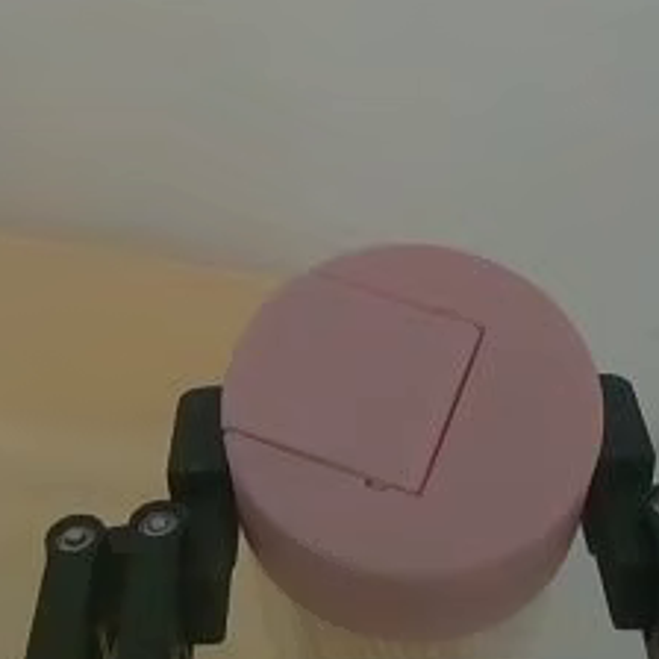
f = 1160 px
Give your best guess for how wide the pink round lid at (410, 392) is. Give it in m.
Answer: 0.049 metres
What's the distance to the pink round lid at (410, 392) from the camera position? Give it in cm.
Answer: 15.8 centimetres
